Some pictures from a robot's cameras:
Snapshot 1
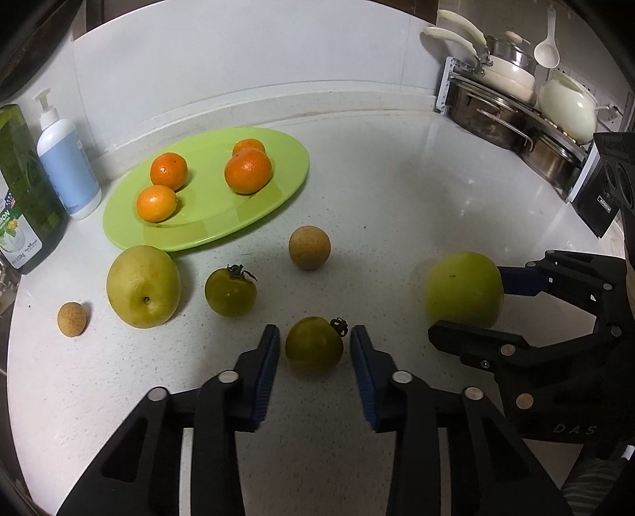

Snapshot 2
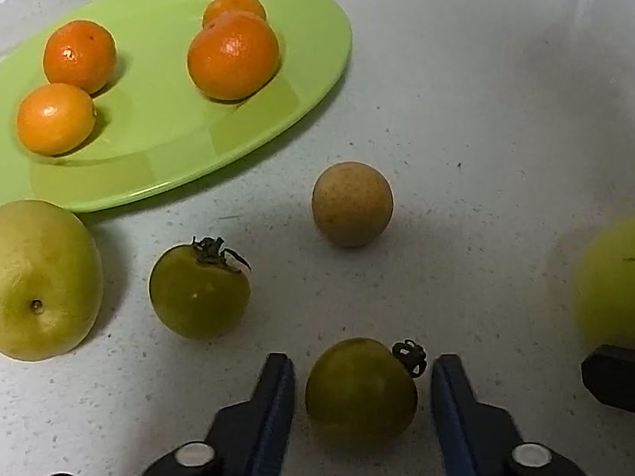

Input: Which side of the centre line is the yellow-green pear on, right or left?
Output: left
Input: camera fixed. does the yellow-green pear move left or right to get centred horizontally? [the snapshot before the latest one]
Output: right
